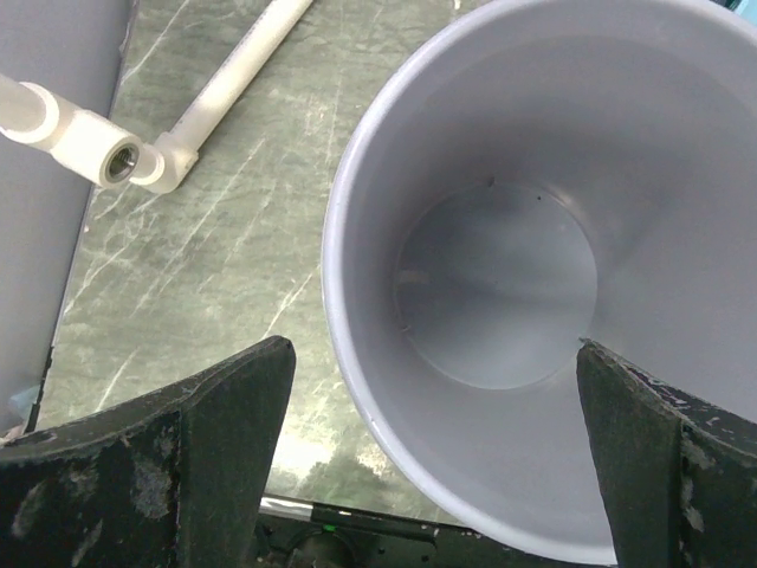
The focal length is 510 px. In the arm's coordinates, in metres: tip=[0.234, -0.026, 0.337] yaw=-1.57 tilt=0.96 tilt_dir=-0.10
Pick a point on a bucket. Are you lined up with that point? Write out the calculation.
Bucket: at (603, 186)
Where the gripper would land, going straight down: (398, 329)
Gap right in the image ≈ 0.162 m
Gap up in the image ≈ 0.119 m
Image right, in the arm's axes = (cos(yaw), sin(yaw)) = (cos(-1.57), sin(-1.57)) = (0.001, -1.000)
Image up, in the arm's axes = (-sin(yaw), cos(yaw)) = (1.000, 0.001)
Move = gap right × image right + gap up × image up = 0.162 × (0.001, -1.000) + 0.119 × (1.000, 0.001) = (0.119, -0.162) m
Target = tip + move = (0.234, -0.026) + (0.119, -0.162) = (0.353, -0.188) m
Distance to move = √(0.119² + (-0.162)²) = 0.201 m
Lined up (within 0.02 m)? 0.201 ≥ 0.02, so no
